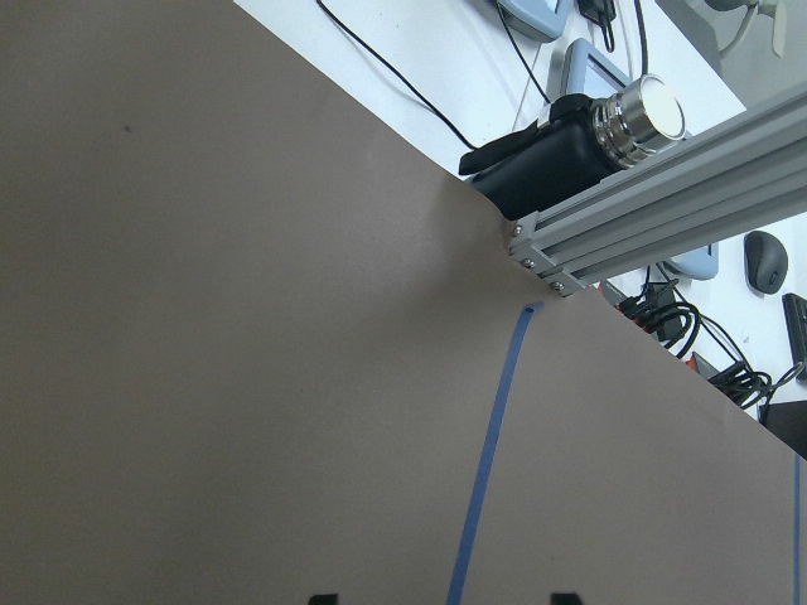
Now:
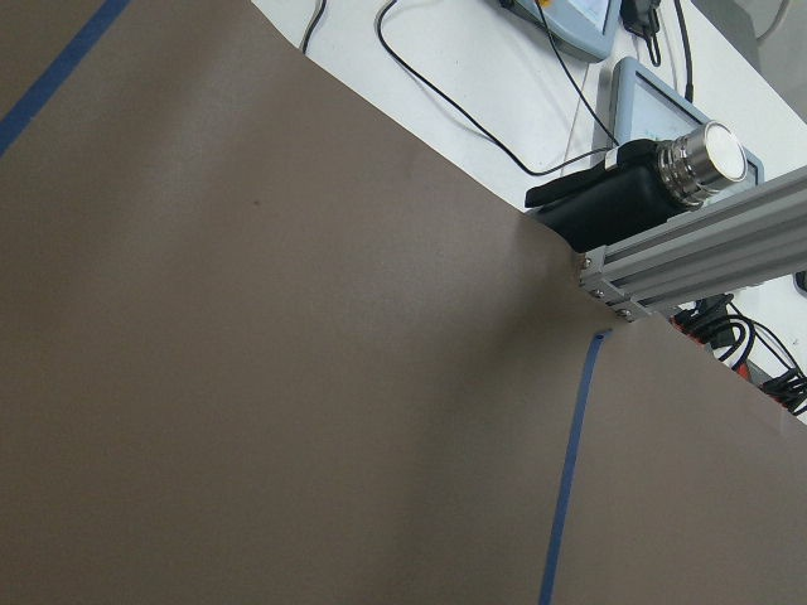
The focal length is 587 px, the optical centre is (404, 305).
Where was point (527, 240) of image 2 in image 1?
[452, 201]
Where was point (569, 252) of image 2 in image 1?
[499, 219]
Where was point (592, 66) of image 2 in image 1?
[543, 46]
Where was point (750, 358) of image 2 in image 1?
[697, 350]
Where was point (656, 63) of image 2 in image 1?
[610, 49]
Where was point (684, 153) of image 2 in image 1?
[619, 109]
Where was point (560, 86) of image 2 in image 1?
[509, 62]
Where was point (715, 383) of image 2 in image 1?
[655, 366]
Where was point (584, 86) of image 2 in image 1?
[535, 65]
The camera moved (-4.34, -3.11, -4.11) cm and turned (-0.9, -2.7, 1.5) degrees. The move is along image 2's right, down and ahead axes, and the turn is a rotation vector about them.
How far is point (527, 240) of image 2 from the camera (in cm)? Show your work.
In image 1: (452, 201)
Lens distortion: small
Without the rotation = (452, 201) rotated by (0.9, 2.7, -1.5) degrees = (477, 189)
Disparity in y = 189 - 240 = -51 px
Pixels from centre = 189 - 305 = -116 px
Depth = (focal length · move down - pixels from centre · move ahead) / disparity = (587 · (-3.11) - (-116) · (-4.11)) / (-51) = (-1825.57 - 476.76) / (-51) = -2302.33 / (-51) = 45.1 cm
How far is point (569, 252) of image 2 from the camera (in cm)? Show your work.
In image 1: (499, 219)
Lens distortion: small
Without the rotation = (499, 219) rotated by (0.9, 2.7, -1.5) degrees = (525, 206)
Disparity in y = 206 - 252 = -46 px
Pixels from centre = 206 - 305 = -99 px
Depth = (focal length · move down - pixels from centre · move ahead) / disparity = (587 · (-3.11) - (-99) · (-4.11)) / (-46) = (-1825.57 - 406.89) / (-46) = -2232.46 / (-46) = 48.5 cm
